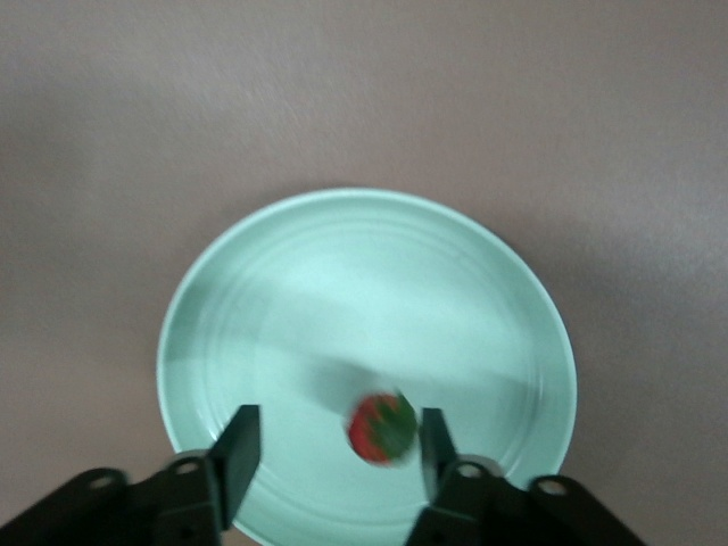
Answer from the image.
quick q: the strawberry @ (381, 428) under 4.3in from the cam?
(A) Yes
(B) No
B
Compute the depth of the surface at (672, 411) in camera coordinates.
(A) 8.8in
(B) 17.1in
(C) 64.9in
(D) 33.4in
A
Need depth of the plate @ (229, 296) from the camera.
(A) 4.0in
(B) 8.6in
B
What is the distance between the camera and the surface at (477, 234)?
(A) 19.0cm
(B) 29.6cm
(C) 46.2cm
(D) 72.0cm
A
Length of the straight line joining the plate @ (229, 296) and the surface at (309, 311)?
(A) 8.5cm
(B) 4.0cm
B
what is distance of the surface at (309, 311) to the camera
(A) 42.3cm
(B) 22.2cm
B
